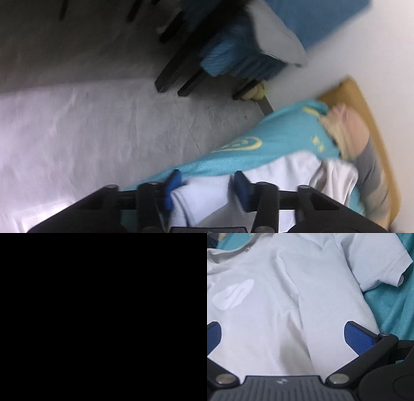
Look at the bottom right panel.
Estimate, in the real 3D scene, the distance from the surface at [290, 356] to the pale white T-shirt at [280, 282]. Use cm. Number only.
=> 12.2
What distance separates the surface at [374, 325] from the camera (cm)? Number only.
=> 17.6
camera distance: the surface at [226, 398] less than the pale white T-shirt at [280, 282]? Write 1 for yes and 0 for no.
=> 1
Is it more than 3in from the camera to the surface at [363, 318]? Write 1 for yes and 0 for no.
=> 1
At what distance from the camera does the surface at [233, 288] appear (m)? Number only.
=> 0.368
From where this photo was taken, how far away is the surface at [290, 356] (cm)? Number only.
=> 20.9
